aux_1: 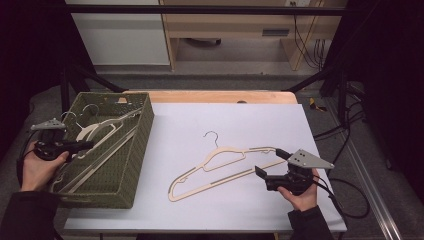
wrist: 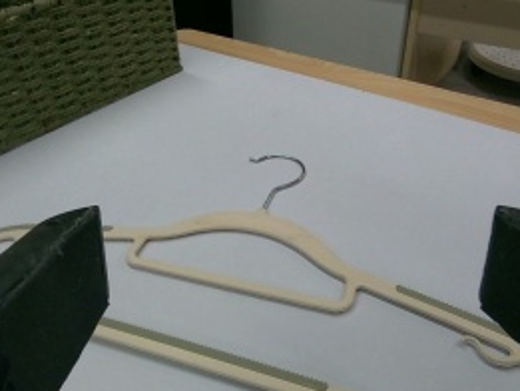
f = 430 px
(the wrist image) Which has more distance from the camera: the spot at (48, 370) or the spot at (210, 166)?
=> The spot at (210, 166)
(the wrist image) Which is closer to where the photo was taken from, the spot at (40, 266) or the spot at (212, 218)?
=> The spot at (40, 266)
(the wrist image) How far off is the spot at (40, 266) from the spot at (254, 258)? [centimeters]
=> Approx. 22.3 cm
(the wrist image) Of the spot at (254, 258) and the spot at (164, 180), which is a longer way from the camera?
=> The spot at (164, 180)
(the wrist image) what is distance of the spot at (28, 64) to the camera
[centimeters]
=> Approx. 39.9 cm
